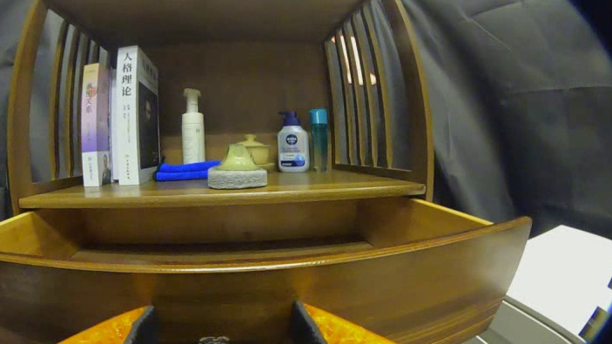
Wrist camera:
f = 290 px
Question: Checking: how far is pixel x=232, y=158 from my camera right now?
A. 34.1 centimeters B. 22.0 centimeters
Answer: A

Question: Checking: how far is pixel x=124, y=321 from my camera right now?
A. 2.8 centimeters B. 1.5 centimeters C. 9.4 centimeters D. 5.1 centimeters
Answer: C

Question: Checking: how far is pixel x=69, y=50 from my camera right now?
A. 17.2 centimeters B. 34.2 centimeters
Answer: B

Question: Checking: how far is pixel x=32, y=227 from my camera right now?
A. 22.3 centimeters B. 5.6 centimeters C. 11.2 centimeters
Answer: A

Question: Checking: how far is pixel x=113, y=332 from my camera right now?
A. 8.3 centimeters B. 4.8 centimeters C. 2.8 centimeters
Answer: A

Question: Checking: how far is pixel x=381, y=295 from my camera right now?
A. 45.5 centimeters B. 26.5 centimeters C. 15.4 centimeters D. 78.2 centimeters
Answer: C

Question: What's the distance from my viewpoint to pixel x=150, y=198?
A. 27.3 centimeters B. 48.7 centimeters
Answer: A

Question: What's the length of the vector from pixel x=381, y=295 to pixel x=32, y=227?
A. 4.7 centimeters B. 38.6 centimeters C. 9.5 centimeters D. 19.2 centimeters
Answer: B

